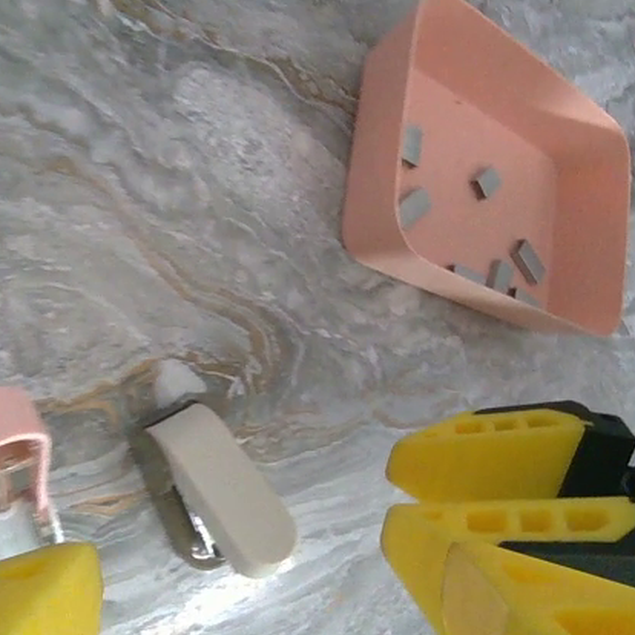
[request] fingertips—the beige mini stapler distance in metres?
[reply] 0.114 metres
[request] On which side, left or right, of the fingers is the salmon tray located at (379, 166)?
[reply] right
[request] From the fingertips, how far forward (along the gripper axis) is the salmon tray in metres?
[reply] 0.203 metres
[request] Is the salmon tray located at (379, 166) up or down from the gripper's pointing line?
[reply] up
